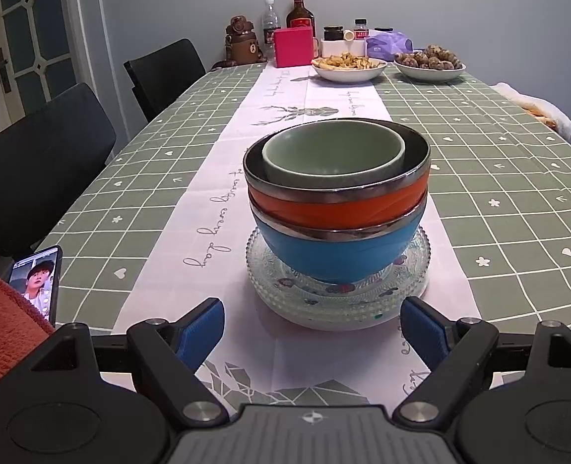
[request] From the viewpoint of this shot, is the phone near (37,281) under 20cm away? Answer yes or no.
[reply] no
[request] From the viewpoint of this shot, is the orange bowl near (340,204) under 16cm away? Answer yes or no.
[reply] no
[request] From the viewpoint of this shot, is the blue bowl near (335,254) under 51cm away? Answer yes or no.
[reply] yes
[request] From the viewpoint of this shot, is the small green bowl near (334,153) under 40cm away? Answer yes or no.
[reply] yes
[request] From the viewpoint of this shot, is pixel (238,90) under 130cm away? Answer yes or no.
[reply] yes
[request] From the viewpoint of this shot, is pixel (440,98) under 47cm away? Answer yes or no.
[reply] no
